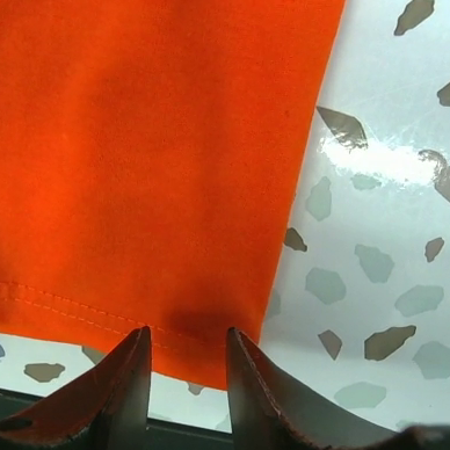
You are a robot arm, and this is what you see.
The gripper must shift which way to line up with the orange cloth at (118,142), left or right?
left
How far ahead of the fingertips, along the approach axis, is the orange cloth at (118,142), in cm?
3.7 cm
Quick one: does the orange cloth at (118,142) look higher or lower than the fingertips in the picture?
higher
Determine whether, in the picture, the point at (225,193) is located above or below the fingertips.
above
